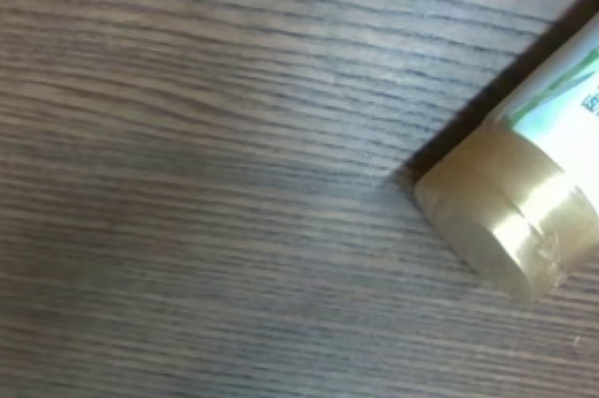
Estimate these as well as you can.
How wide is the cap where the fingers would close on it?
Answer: approx. 4.5 cm
